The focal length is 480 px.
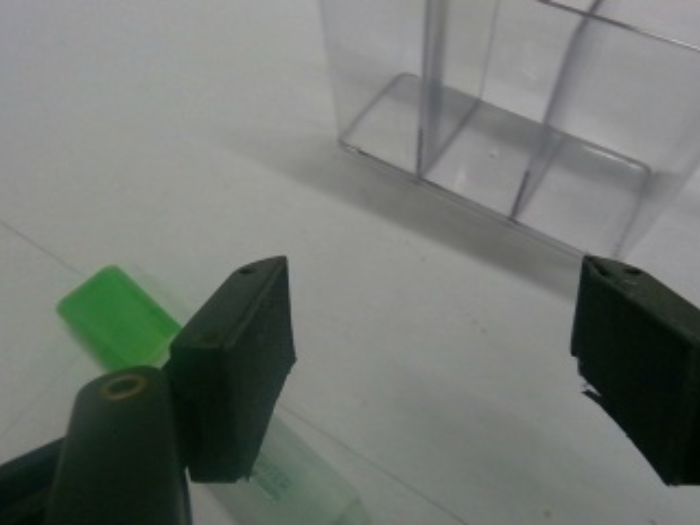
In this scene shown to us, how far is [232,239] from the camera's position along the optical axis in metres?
0.191

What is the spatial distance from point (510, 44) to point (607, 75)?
0.089 feet

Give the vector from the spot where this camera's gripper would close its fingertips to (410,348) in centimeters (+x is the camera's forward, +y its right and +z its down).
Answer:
(5.0, 0.2, 2.3)

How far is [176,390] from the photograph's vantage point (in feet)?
0.227

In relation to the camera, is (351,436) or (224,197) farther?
(224,197)

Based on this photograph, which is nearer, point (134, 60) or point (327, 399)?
point (327, 399)

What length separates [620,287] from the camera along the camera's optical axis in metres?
0.079

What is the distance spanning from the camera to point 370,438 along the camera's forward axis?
148mm

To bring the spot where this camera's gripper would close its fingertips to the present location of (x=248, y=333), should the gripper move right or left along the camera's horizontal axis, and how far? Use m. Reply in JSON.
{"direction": "left", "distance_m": 0.034}

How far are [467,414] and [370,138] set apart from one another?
0.120 m

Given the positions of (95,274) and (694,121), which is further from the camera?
(95,274)

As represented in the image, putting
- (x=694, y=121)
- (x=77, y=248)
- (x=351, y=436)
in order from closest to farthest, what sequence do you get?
1. (x=694, y=121)
2. (x=351, y=436)
3. (x=77, y=248)

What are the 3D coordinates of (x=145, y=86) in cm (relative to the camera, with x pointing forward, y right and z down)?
(24.4, -10.1, -8.8)

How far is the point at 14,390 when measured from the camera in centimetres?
16.6

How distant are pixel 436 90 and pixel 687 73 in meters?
0.076

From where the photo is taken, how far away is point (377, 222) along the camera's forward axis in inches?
7.49

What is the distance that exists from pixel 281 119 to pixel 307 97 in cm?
1.9

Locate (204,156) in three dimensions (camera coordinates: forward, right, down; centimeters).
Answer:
(21.6, -6.4, -4.7)

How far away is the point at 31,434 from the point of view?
158mm

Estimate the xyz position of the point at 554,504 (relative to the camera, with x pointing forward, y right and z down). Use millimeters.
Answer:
(133, 60, 71)

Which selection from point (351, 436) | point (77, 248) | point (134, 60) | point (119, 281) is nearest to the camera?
point (351, 436)

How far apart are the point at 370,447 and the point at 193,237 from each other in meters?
0.106

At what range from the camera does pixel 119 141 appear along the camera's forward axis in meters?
0.225

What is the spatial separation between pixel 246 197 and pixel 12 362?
0.099 m

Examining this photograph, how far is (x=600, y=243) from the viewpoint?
0.172 meters

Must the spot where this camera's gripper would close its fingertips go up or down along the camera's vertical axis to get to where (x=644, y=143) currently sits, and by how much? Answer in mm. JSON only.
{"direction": "up", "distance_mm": 40}

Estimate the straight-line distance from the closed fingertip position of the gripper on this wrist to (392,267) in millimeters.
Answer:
68
